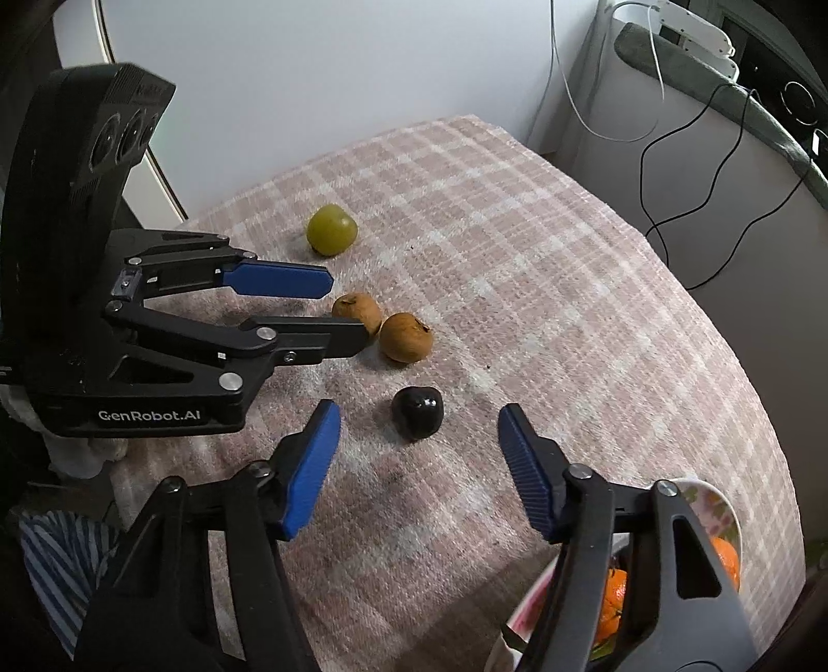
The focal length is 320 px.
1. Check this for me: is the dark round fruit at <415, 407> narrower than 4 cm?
Yes
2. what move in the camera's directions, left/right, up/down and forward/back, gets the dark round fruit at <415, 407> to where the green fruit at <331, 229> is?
Left: 5.3 cm, up: 9.8 cm and forward: 4.9 cm
